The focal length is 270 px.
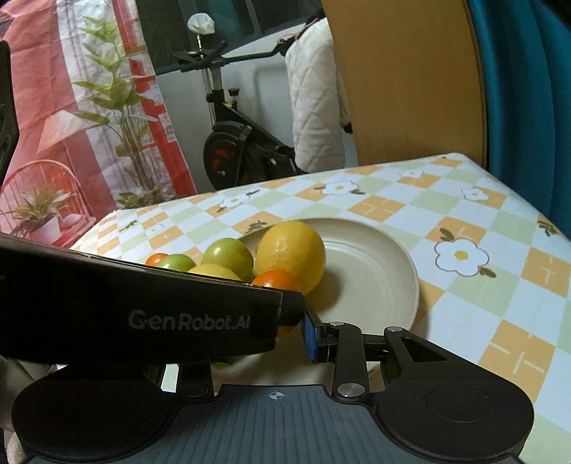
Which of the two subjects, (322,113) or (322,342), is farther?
(322,113)

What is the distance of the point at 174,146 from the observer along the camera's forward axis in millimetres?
1099

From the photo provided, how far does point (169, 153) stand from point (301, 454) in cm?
125.7

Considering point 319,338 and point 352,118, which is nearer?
point 319,338

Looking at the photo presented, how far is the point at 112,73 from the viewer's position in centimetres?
76.8

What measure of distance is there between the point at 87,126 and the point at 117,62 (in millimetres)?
316

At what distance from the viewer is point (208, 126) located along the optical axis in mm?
1527

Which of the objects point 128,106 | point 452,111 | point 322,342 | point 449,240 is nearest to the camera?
point 322,342

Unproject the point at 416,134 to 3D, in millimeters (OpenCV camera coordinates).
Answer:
(295, -243, 465)

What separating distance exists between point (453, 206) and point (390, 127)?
1.024ft

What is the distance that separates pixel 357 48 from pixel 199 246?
499 millimetres

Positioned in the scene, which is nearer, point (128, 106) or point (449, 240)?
point (449, 240)

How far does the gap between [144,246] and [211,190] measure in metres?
1.314

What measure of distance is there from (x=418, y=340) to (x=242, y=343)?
2.37 inches

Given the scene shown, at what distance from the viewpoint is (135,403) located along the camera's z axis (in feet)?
0.158

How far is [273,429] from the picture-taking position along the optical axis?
0.150 feet

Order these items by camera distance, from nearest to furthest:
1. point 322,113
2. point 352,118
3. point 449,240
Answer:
point 449,240, point 352,118, point 322,113

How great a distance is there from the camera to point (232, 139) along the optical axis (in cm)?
119.9

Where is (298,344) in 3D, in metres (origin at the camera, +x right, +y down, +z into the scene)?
(0.016, 0.065, 0.176)

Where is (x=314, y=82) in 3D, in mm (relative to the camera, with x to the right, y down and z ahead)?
(109, -473, 638)

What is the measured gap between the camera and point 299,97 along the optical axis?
2.319 feet

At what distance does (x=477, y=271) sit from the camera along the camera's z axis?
0.180 metres

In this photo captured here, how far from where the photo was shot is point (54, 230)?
0.769 meters
